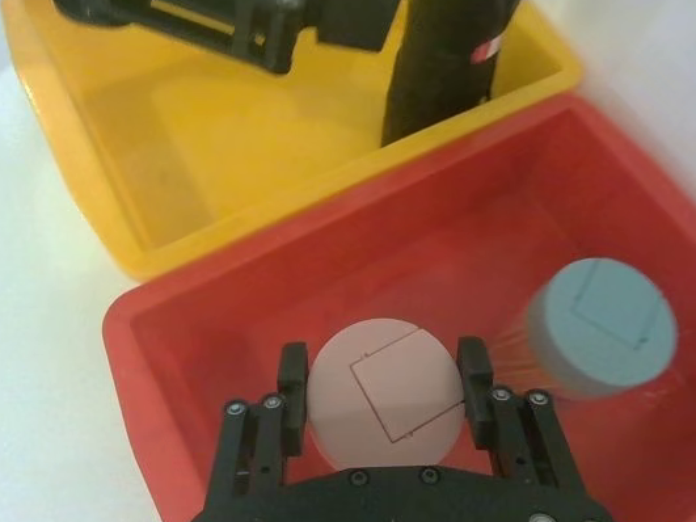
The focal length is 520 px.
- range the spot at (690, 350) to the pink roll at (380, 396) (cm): 17.4
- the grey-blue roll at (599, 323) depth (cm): 18.2
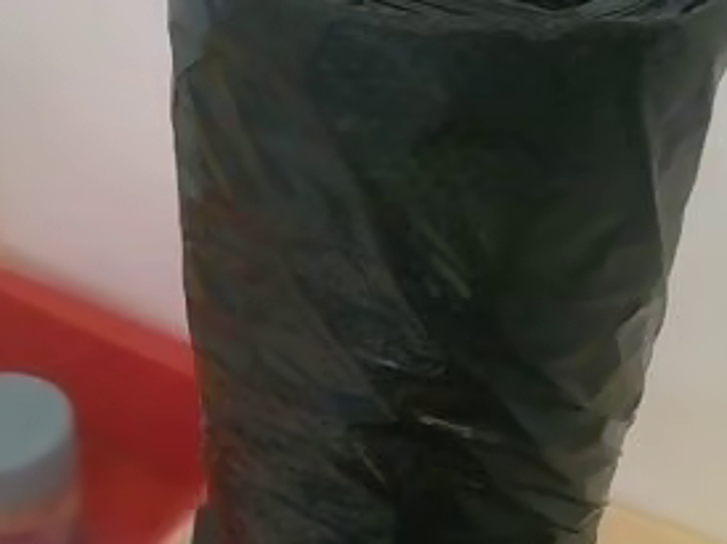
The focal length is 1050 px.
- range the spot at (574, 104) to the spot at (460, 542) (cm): 4.7
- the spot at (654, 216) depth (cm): 8.8
